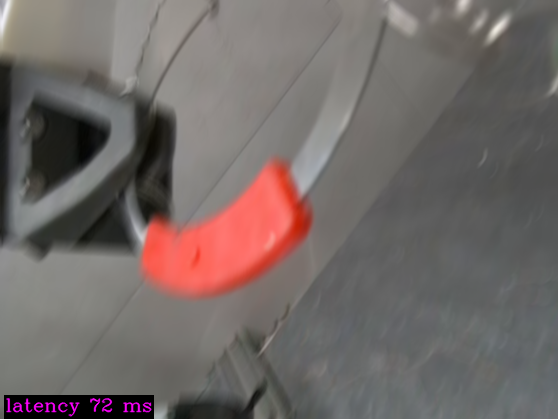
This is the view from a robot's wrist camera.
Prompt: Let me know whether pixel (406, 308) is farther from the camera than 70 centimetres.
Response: nope

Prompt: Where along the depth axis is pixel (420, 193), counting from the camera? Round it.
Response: 64 centimetres

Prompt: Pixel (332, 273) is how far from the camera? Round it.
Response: 69 centimetres

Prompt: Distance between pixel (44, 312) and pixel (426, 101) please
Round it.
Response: 66 centimetres

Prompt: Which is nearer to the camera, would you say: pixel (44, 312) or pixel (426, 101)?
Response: pixel (44, 312)

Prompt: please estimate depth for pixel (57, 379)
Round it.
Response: 73 centimetres

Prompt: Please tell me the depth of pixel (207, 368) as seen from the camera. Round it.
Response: 79 centimetres

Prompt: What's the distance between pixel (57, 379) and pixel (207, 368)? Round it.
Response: 22 centimetres

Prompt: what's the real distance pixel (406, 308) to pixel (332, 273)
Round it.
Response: 18 centimetres

